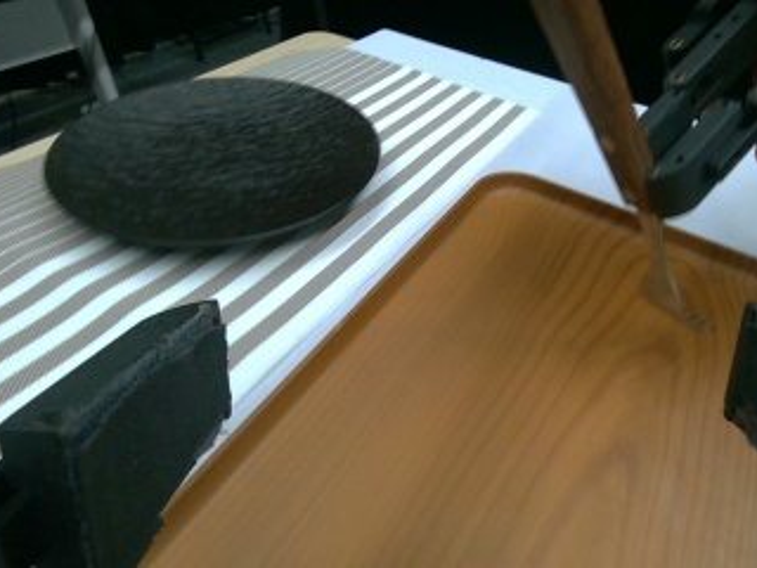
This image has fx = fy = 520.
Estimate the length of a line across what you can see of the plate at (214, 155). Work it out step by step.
Real size ≈ 20.2 cm
Opposite edges: (46, 177), (378, 148)
Size in pixels = √((378 - 46)² + (177 - 148)²) = 333 px
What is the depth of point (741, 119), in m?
0.176
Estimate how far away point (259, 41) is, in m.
2.272
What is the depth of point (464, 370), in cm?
25.3
